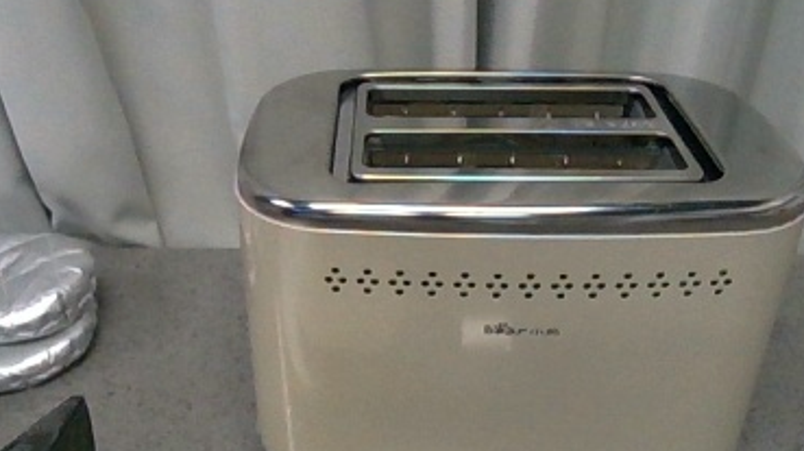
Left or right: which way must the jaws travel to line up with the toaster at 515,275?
Right.
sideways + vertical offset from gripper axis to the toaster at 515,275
Right by 53 millimetres; down by 124 millimetres.
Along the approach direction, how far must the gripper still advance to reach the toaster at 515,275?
219 millimetres.
